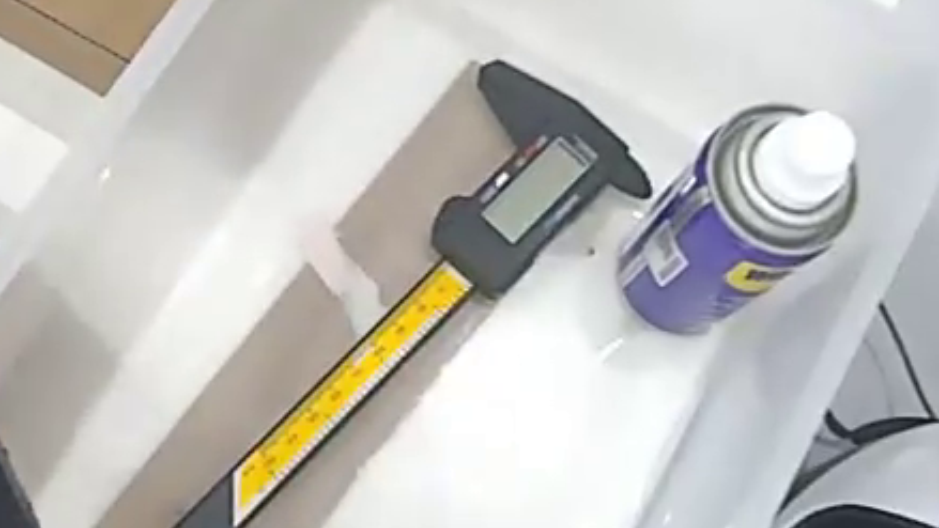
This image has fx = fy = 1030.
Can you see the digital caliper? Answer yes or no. Yes.
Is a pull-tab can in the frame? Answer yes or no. No.
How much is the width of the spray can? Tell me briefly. Maybe 1.6 in.
